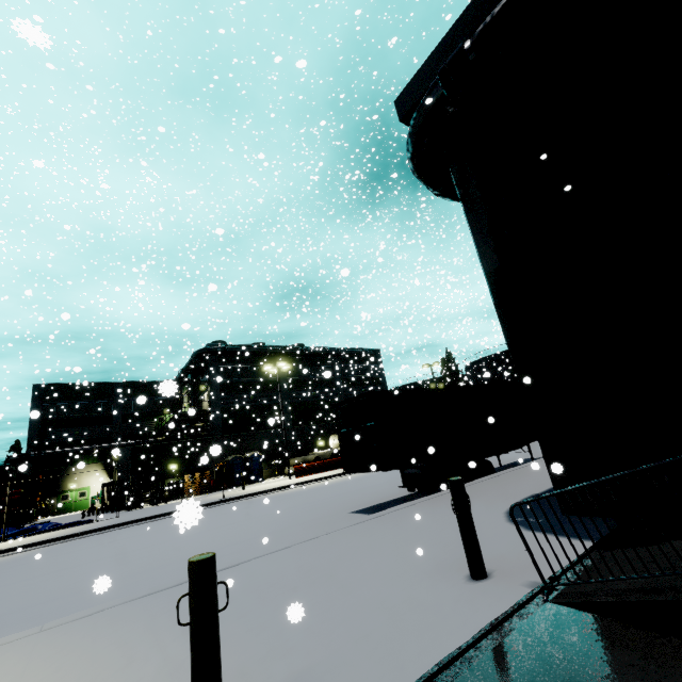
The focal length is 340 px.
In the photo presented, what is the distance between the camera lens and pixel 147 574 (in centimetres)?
805

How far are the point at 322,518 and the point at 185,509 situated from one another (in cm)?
1019

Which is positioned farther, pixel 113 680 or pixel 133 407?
pixel 133 407

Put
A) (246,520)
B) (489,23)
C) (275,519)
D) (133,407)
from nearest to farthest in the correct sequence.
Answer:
(489,23)
(275,519)
(246,520)
(133,407)

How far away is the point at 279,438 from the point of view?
38.5 metres

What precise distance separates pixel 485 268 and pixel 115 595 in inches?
409

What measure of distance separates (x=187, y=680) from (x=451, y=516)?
5.83 metres

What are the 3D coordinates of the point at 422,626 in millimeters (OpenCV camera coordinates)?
(809, 2828, 3383)

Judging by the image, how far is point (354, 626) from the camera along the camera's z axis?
361 centimetres

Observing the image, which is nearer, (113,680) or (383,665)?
(383,665)

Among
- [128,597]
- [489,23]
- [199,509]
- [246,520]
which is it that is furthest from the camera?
[246,520]

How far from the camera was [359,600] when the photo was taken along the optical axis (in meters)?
4.18

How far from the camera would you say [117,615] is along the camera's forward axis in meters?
5.08

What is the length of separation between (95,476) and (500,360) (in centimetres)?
5818

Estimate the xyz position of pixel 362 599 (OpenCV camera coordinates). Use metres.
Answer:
(0.27, 3.18, 4.19)

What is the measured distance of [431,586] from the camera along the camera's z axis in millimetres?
4219

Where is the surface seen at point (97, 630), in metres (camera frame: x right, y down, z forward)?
(-3.34, 3.96, 4.67)

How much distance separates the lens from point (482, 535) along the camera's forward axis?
584cm

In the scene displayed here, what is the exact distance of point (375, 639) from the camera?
10.8ft

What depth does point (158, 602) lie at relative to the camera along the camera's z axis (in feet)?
17.5

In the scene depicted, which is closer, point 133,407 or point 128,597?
point 128,597

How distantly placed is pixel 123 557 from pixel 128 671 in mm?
8910

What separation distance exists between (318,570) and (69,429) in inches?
1909
